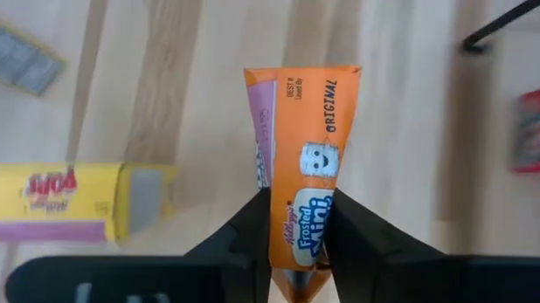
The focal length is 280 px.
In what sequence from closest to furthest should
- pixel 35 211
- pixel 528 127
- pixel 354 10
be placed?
pixel 35 211 < pixel 528 127 < pixel 354 10

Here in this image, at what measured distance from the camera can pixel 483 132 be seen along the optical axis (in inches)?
10.19

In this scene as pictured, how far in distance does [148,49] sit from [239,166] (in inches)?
5.55

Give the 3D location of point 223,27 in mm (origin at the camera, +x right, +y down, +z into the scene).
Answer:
(-45, -120, 274)

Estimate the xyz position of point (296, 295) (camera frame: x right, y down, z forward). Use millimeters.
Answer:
(8, 46, 90)

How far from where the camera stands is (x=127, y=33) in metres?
0.267

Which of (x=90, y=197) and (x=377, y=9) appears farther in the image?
(x=377, y=9)

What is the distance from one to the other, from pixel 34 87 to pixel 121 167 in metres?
0.176

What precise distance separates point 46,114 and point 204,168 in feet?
0.500

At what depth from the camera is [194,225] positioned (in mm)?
261

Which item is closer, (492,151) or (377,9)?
(492,151)

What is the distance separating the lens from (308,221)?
84 millimetres

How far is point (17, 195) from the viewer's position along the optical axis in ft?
0.453

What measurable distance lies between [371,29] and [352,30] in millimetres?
20

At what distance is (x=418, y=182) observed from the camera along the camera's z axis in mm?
281

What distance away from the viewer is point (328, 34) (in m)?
0.283

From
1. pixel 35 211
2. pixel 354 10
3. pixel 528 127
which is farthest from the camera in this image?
pixel 354 10

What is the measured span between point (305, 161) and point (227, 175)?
191mm

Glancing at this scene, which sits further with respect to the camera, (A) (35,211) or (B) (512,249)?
(B) (512,249)

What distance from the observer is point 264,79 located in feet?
0.286

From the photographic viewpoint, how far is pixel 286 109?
84 millimetres

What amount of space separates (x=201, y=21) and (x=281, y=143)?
0.774 ft

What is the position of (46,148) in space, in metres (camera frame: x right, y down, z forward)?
(-0.203, -0.003, 0.255)
